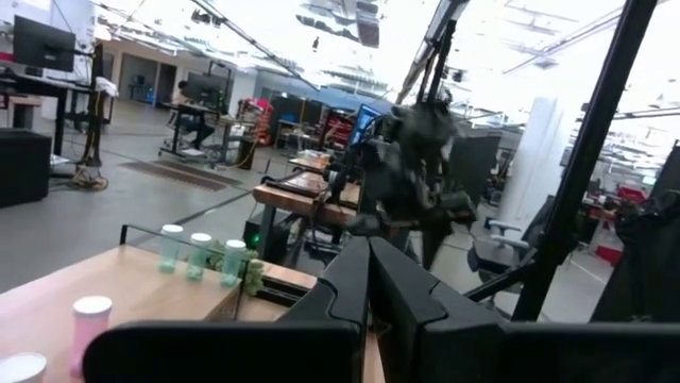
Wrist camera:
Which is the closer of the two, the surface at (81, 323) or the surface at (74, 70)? The surface at (81, 323)
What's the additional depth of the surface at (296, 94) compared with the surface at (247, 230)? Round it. Approximately 2.8 meters
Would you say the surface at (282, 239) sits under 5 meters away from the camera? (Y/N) Y
